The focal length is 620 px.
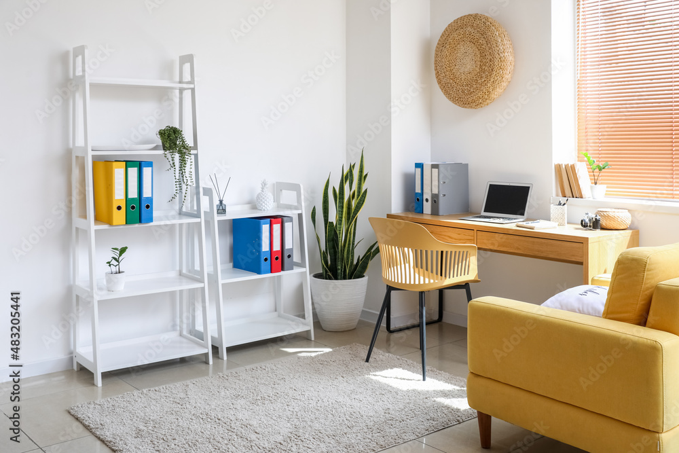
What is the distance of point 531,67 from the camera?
369 cm

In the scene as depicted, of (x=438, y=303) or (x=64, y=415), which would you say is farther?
(x=438, y=303)

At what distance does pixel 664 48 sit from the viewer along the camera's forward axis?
10.8 ft

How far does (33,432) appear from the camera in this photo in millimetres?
2553

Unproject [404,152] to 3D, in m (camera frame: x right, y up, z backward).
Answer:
(0.44, 0.50, -4.14)

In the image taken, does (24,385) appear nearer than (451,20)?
Yes

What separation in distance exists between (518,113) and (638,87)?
2.21ft

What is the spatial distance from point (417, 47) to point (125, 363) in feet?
8.86

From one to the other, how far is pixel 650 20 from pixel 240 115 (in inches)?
94.2

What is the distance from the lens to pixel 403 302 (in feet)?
13.7

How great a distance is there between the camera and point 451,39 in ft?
12.8

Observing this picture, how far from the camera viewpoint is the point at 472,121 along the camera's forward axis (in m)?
4.04

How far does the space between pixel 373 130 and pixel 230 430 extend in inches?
90.7

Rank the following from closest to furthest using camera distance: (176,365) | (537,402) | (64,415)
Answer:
(537,402), (64,415), (176,365)

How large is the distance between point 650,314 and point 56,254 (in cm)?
281

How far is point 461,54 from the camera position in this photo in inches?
152

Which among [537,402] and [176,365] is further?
[176,365]

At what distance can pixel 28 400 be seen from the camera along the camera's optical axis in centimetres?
289

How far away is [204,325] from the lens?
3404 mm

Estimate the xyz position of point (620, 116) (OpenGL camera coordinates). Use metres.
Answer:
(1.60, 0.63, -3.50)

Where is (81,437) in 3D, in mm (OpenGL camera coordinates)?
(-1050, -858, -2508)

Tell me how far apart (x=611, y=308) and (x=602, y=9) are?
2219 millimetres

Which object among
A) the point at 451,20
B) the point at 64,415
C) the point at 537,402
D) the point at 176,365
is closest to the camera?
the point at 537,402
